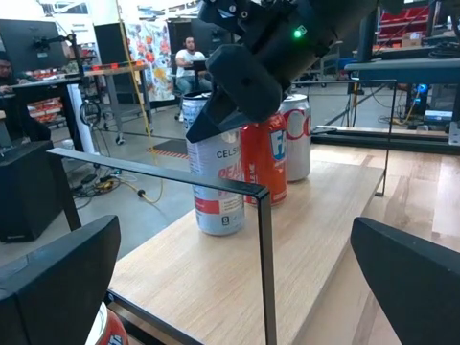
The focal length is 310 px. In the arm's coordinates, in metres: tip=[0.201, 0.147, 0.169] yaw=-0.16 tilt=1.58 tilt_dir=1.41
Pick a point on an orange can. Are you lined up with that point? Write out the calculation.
Orange can: at (264, 158)
Spot straight below the gripper: below the image
Gap right in the image ≈ 0.052 m
Gap up in the image ≈ 0.273 m
Image right, in the arm's axes = (cos(yaw), sin(yaw)) = (cos(-0.16), sin(-0.16)) = (0.987, -0.159)
Image up, in the arm's axes = (-sin(yaw), cos(yaw)) = (0.159, 0.987)
Move = gap right × image right + gap up × image up = 0.052 × (0.987, -0.159) + 0.273 × (0.159, 0.987) = (0.095, 0.261) m
Target = tip + move = (0.201, 0.147) + (0.095, 0.261) = (0.296, 0.408) m
Length of the move = √(0.095² + 0.261²) = 0.278 m
Lined up (within 0.02 m)? 0.278 ≥ 0.02, so no
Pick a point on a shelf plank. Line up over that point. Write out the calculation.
Shelf plank: at (311, 259)
Spot straight below the gripper: below the image
Gap right in the image ≈ 0.074 m
Gap up in the image ≈ 0.157 m
Image right, in the arm's axes = (cos(yaw), sin(yaw)) = (cos(-0.16), sin(-0.16)) = (0.987, -0.159)
Image up, in the arm's axes = (-sin(yaw), cos(yaw)) = (0.159, 0.987)
Move = gap right × image right + gap up × image up = 0.074 × (0.987, -0.159) + 0.157 × (0.159, 0.987) = (0.098, 0.143) m
Target = tip + move = (0.201, 0.147) + (0.098, 0.143) = (0.299, 0.290) m
Length of the move = √(0.098² + 0.143²) = 0.173 m
Already lined up (within 0.02 m)? 0.173 ≥ 0.02, so no
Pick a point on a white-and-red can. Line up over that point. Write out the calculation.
White-and-red can: at (297, 139)
Spot straight below the gripper: below the image
Gap right in the image ≈ 0.112 m
Gap up in the image ≈ 0.344 m
Image right, in the arm's axes = (cos(yaw), sin(yaw)) = (cos(-0.16), sin(-0.16)) = (0.987, -0.159)
Image up, in the arm's axes = (-sin(yaw), cos(yaw)) = (0.159, 0.987)
Move = gap right × image right + gap up × image up = 0.112 × (0.987, -0.159) + 0.344 × (0.159, 0.987) = (0.165, 0.322) m
Target = tip + move = (0.201, 0.147) + (0.165, 0.322) = (0.366, 0.469) m
Length of the move = √(0.165² + 0.322²) = 0.362 m
Already lined up (within 0.02 m)? 0.362 ≥ 0.02, so no
